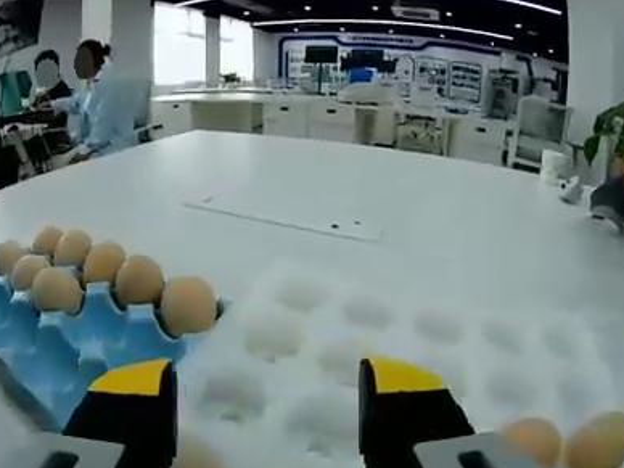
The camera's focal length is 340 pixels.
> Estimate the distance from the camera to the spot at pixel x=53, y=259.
About 248 mm.
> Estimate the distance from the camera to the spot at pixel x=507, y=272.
About 354 mm.
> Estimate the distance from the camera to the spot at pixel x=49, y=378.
About 153 mm.
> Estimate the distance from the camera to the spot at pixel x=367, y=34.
About 5706 mm.
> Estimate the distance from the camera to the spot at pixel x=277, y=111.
About 2706 mm.
